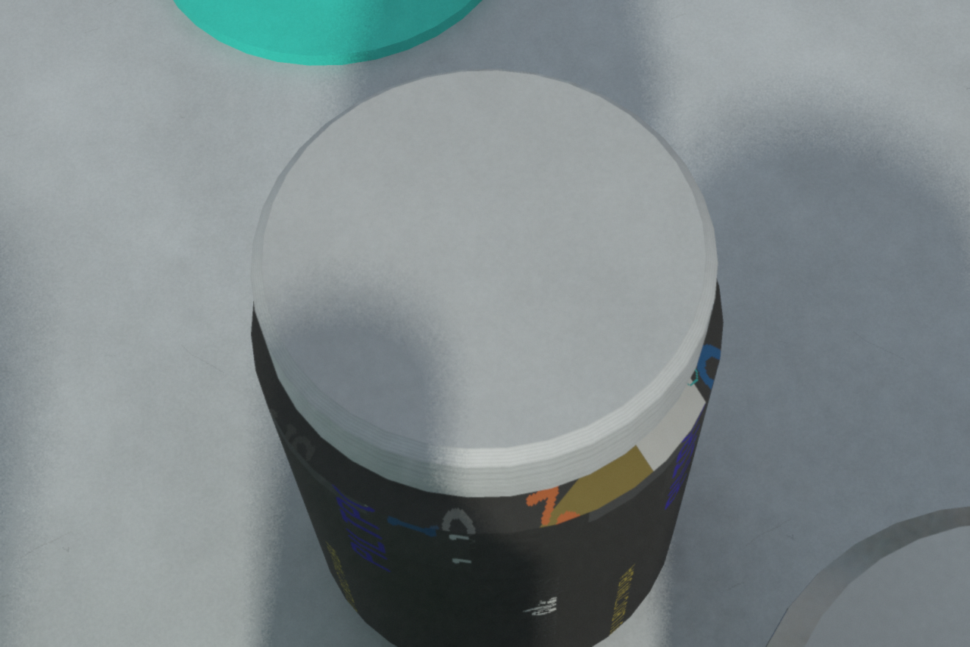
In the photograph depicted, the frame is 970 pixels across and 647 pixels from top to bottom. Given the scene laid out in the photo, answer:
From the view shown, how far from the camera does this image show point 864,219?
334 millimetres

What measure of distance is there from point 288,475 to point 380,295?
11.2cm

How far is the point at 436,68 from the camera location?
0.359 m

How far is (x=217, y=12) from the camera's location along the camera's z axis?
0.365m

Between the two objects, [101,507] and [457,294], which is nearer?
[457,294]

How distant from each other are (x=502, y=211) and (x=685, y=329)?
0.109ft

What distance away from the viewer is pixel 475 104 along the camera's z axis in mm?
220

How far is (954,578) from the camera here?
6.98 inches

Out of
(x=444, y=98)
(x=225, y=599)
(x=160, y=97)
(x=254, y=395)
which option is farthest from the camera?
(x=160, y=97)

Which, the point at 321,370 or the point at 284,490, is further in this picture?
the point at 284,490

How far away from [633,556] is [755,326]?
94 millimetres

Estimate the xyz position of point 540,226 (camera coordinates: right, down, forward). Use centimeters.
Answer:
(0.8, -1.5, 20.9)

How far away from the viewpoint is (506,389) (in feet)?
0.642

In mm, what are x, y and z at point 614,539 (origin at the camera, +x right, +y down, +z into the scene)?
(21, 35, 226)

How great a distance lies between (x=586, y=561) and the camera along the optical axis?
22.8cm

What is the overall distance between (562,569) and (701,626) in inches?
2.82

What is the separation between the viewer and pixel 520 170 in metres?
0.214

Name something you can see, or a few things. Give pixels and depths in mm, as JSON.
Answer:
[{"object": "jar", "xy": [488, 354], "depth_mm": 199}]
